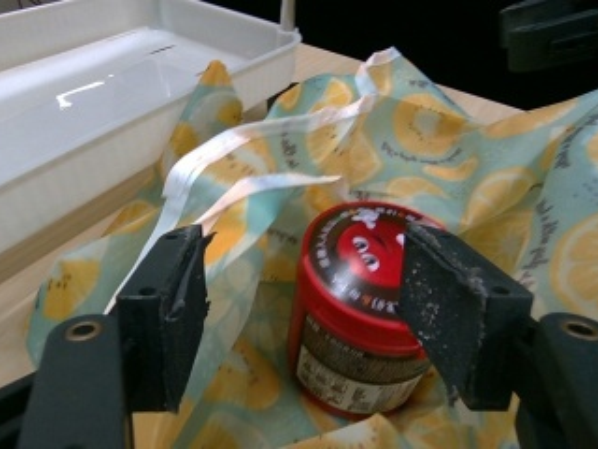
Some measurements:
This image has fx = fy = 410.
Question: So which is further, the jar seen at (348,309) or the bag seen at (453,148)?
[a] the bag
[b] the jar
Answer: a

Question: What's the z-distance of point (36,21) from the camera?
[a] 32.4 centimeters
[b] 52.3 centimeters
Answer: a

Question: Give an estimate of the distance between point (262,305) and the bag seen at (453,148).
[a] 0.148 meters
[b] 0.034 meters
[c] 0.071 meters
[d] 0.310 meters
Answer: a

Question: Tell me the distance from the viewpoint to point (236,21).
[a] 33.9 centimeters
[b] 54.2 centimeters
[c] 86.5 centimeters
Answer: a

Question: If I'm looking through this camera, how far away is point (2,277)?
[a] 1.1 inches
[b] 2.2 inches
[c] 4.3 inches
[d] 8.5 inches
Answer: d

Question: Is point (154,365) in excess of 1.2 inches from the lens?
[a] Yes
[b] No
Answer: a

